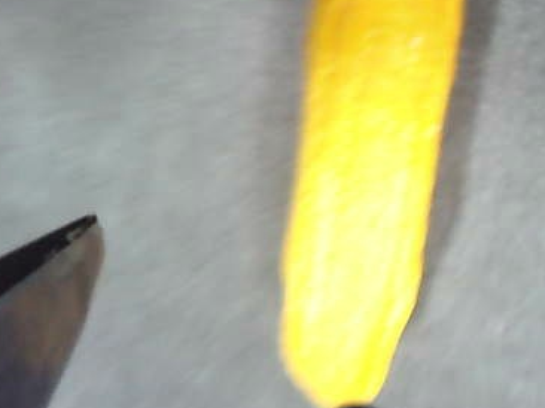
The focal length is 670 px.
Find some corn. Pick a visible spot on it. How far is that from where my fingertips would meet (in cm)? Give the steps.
Where the fingertips would meet: at (346, 236), depth ≈ 13.4 cm
Corn: at (371, 169), depth ≈ 17.5 cm
Forward = object depth - fingertip depth = 17.5 - 13.4 = 4.1 cm
Right of the fingertips ≈ 0.7 cm
Down from the fingertips ≈ -1.0 cm
Distance = √(forward² + right² + down²) = √(4.1² + 0.7² + (-1.0)²) = 4.3 cm
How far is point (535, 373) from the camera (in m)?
0.211
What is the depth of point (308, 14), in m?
0.213
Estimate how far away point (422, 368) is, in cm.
21.7
